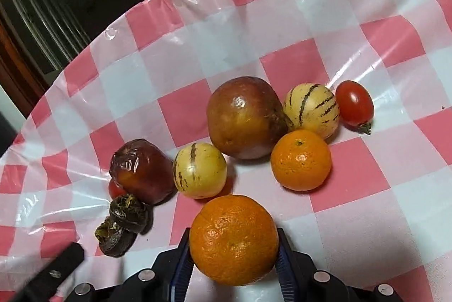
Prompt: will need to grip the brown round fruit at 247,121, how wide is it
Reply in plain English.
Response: I'd put it at 6.1cm.

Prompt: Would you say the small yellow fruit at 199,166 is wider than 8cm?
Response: No.

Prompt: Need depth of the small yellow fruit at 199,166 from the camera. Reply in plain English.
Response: About 15.7cm from the camera.

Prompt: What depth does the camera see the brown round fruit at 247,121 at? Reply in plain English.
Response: 15.0cm, roughly.

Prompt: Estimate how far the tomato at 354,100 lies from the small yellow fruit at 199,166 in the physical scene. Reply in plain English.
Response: ~13.0cm

